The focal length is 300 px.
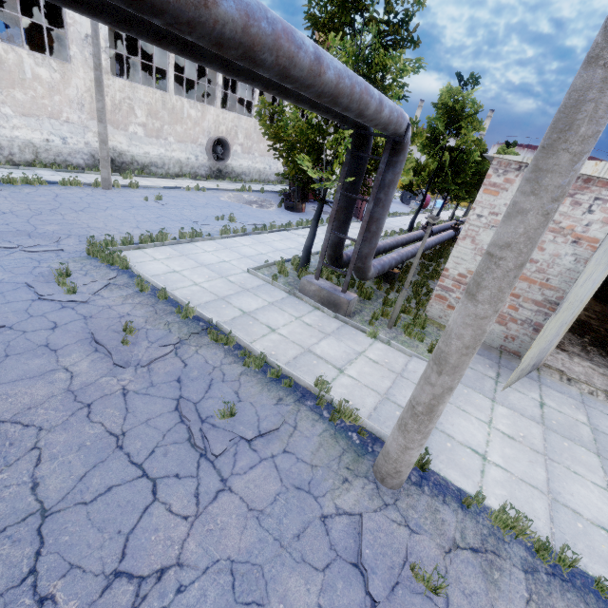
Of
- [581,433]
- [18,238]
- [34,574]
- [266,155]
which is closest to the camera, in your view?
[34,574]

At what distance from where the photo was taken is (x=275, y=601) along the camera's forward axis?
3.15 m

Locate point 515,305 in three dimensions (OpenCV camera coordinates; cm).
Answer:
(615, 4, 884)

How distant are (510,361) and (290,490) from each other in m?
7.83

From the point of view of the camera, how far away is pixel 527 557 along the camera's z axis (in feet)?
13.4

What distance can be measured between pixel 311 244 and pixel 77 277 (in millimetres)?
6938

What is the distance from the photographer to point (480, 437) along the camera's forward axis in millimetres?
5875

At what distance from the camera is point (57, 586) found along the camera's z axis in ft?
9.54

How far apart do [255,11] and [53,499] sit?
18.7ft

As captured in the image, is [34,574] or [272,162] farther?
[272,162]

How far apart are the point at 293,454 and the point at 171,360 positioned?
297cm

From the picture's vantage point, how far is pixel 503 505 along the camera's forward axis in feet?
14.4

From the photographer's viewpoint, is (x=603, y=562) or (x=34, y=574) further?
(x=603, y=562)

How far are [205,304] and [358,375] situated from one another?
431 centimetres

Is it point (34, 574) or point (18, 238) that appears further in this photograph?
point (18, 238)

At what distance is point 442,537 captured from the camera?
13.4 ft

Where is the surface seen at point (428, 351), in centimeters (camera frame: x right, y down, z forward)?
(339, 130, 825)

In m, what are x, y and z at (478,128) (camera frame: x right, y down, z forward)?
(11.11, -11.17, 19.38)

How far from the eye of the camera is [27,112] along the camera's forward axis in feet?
51.5

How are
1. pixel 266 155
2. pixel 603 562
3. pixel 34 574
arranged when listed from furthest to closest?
pixel 266 155 > pixel 603 562 > pixel 34 574

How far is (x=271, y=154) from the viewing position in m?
30.7

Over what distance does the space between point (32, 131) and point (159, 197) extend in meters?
7.53

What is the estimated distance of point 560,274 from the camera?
8.08 meters
